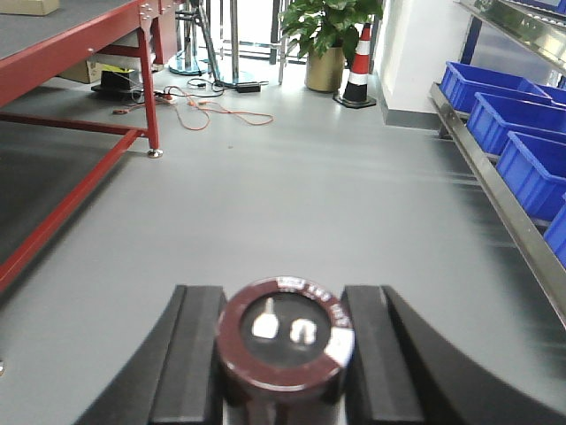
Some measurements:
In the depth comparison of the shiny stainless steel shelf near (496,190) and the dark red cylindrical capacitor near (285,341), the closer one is the dark red cylindrical capacitor.
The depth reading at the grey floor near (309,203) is 2.04 m.
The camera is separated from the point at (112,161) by 2.01 m.
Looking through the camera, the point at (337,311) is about 0.10 m away.
